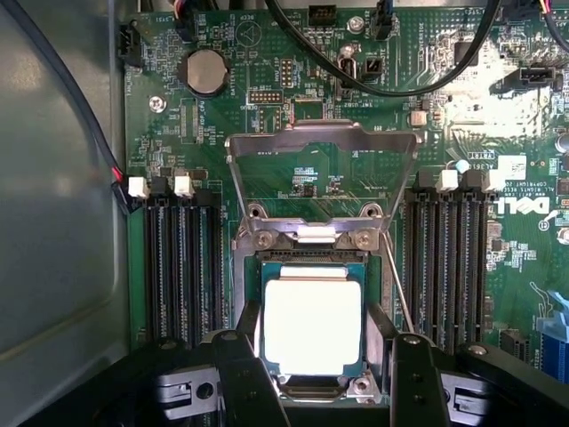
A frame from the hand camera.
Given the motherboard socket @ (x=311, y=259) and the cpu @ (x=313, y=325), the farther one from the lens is the motherboard socket.
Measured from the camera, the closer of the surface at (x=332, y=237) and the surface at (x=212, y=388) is the surface at (x=212, y=388).
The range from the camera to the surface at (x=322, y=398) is 16.7 cm.
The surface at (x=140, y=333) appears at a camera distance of 17.6 cm.
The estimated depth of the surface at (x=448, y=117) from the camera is 16.6 cm.
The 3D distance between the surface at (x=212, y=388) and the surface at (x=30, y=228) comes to 7.9 cm.
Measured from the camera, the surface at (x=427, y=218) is 16.5 cm away.
